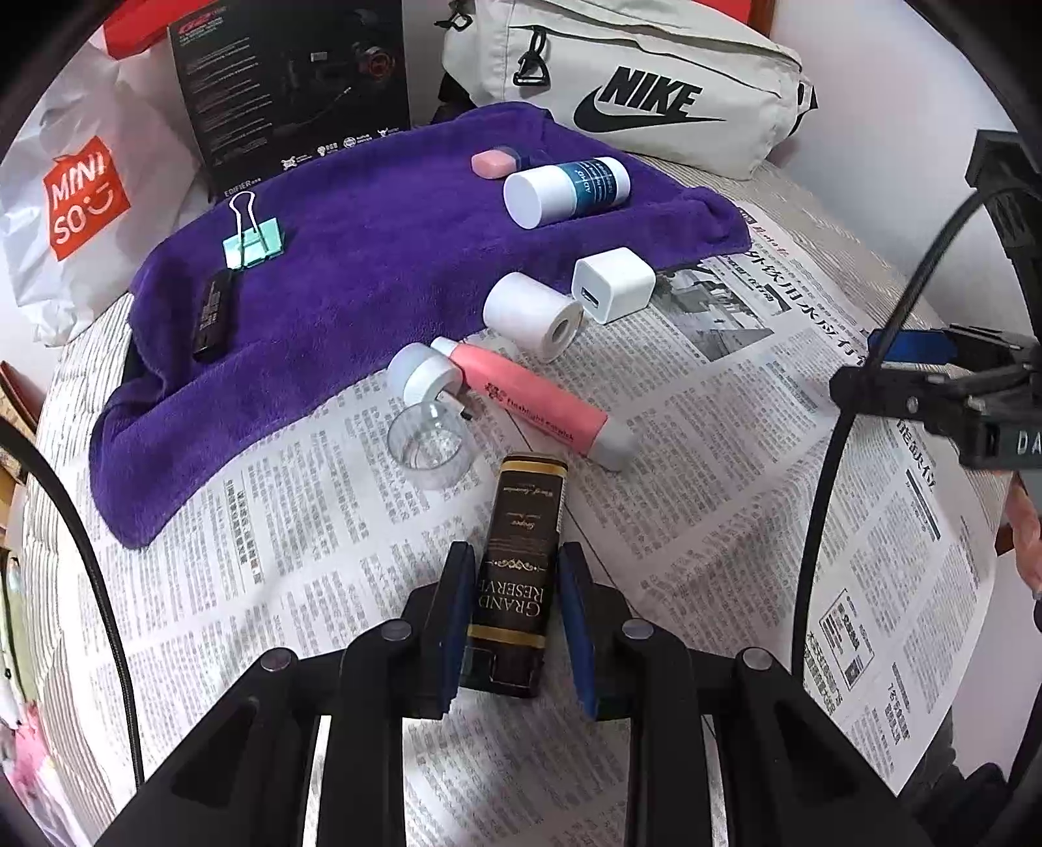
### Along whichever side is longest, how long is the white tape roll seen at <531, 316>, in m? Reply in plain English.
The real-world length of the white tape roll seen at <531, 316> comes to approximately 0.040m.

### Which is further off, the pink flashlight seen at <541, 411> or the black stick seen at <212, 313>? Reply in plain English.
Comparing the black stick seen at <212, 313> and the pink flashlight seen at <541, 411>, the more distant object is the black stick.

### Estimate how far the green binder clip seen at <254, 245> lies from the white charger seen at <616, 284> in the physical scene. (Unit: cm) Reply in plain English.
distance from the white charger seen at <616, 284> to the green binder clip seen at <254, 245> is roughly 22.5cm

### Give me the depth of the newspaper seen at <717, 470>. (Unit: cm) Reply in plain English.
The newspaper seen at <717, 470> sits 14.2cm from the camera.

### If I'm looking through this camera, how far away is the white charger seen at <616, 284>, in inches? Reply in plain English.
Looking through the camera, the white charger seen at <616, 284> is about 6.2in away.

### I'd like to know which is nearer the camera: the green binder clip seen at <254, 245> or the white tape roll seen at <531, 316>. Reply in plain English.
Looking at the green binder clip seen at <254, 245> and the white tape roll seen at <531, 316>, the camera sits closer to the white tape roll.

